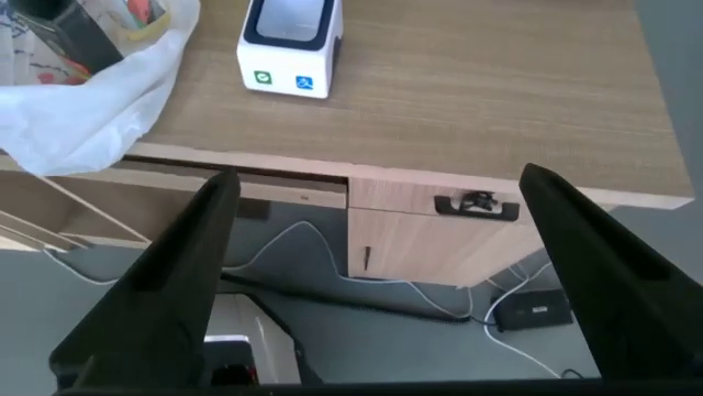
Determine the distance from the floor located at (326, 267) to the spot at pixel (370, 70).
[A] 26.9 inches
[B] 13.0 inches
[A] 26.9 inches
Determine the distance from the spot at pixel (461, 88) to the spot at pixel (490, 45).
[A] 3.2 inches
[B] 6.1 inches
[A] 3.2 inches
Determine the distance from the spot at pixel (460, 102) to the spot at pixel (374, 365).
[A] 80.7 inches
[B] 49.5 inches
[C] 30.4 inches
[C] 30.4 inches
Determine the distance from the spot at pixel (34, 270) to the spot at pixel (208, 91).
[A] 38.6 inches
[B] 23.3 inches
[A] 38.6 inches
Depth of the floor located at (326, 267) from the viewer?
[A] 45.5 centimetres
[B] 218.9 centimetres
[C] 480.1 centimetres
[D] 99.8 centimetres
[D] 99.8 centimetres
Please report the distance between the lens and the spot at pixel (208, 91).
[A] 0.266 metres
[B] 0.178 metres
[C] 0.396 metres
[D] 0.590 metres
[C] 0.396 metres
